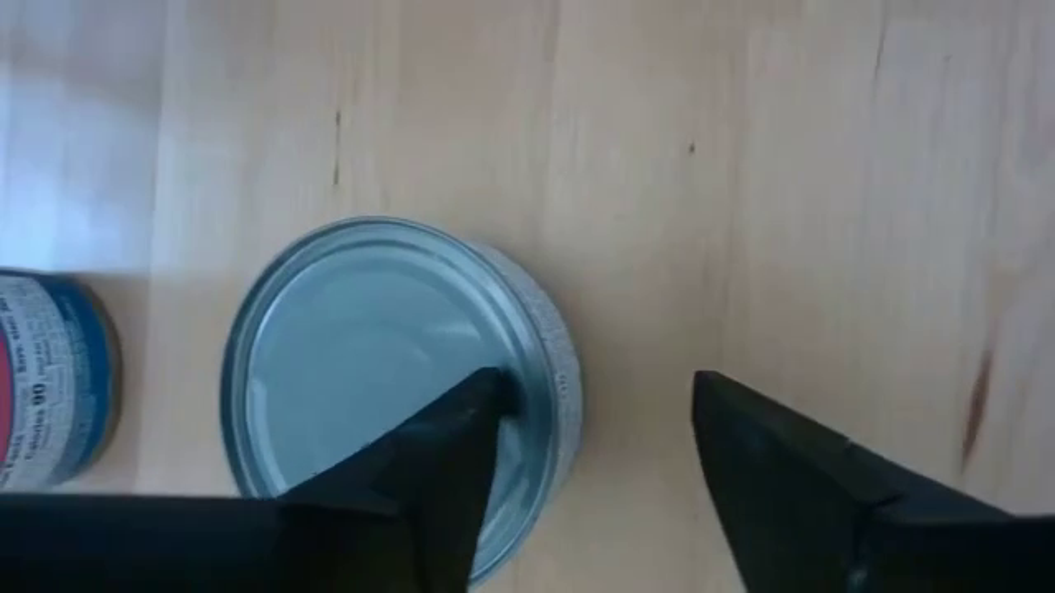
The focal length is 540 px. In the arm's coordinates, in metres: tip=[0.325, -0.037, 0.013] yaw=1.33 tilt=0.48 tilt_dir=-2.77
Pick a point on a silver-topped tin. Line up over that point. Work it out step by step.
Silver-topped tin: pixel (398, 387)
Going straight down, the gripper lands at: (596, 385)
Offset right in the image ≈ -0.036 m
Offset up in the image ≈ 0.001 m
Image right, in the arm's axes = (cos(yaw), sin(yaw)) = (cos(1.33), sin(1.33)) = (0.238, 0.971)
Image up, in the arm's axes = (-sin(yaw), cos(yaw)) = (-0.971, 0.238)
Move = offset right × image right + offset up × image up = -0.036 × (0.238, 0.971) + 0.001 × (-0.971, 0.238) = (-0.010, -0.035) m
New position = tip + move = (0.325, -0.037) + (-0.010, -0.035) = (0.315, -0.072) m
Distance to move = √((-0.010)² + (-0.035)²) = 0.036 m
Already lined up (within 0.02 m)? 0.036 ≥ 0.02, so no
